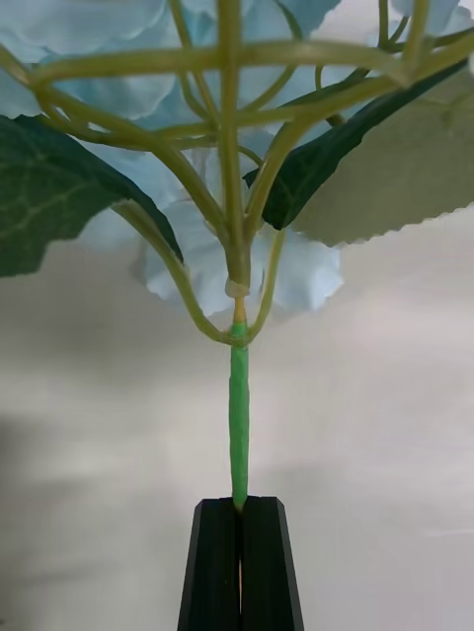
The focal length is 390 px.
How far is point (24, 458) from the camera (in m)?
0.130
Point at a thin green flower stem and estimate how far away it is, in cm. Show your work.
Pixel: (276, 246)
Edges: (254, 338), (283, 231)
Apparent size = √((283 - 254)² + (338 - 231)²) = 111 px
Real size ≈ 3.7 cm
Distance = focal length × real size / apparent size = 390 × 3.7 / 111 = 13.0 cm
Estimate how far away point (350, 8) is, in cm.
11.5
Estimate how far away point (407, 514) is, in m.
0.146
